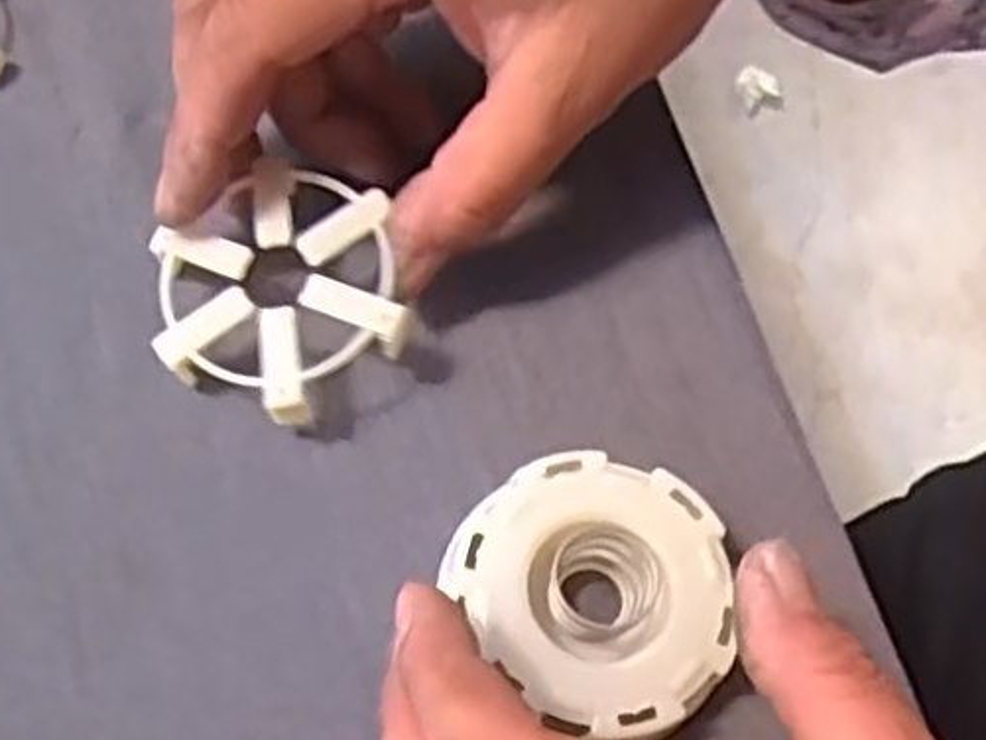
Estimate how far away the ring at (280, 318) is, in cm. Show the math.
Edge pixels: (280, 159), (280, 426)
True span ≈ 6.3 cm
Apparent span = 426 − 159 = 267 px
Focal length ≈ 1270 px
Depth = focal length × true span ÷ apparent span = 1270 × 6.3 ÷ 267 = 30.0 cm
